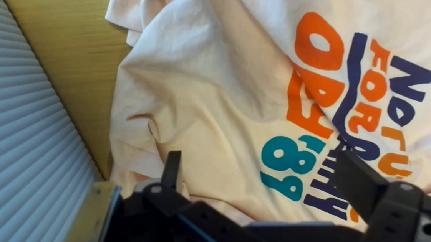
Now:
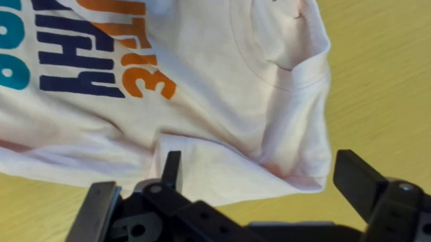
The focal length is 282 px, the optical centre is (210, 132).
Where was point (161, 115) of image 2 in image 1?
hidden
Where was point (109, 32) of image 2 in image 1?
hidden
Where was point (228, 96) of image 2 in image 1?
hidden
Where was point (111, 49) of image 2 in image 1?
hidden
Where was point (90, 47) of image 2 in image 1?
hidden
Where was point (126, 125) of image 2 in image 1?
hidden
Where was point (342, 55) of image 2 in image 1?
out of view
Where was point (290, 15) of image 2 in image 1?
out of view
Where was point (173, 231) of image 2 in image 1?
on the gripper
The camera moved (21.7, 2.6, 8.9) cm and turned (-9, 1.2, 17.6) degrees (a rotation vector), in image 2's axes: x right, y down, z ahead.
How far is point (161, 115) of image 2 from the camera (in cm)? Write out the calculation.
Match in image 1: hidden, so can't triangulate
Depth ≈ 22.8 cm
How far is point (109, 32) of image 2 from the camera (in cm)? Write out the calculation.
Match in image 1: hidden, so can't triangulate
Depth ≈ 19.6 cm
